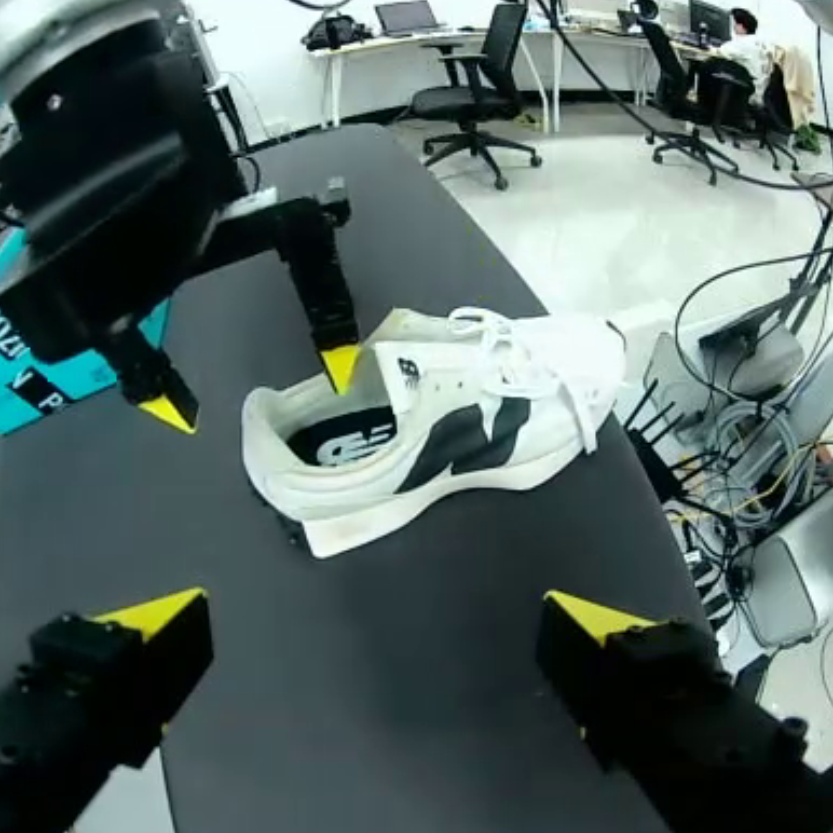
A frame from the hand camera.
Ignore everything else; how wide is the shoe at [445, 419]? Reply in plain English.
About 13.0 centimetres.
Which one is farther, camera-wise: the teal box at [9, 354] or the shoe at [445, 419]? Reply in plain English.
I'd go with the teal box.
Please give distance of the teal box at [9, 354] from the shoe at [445, 419]. Reply in plain English.
I'd say 46.4 centimetres.
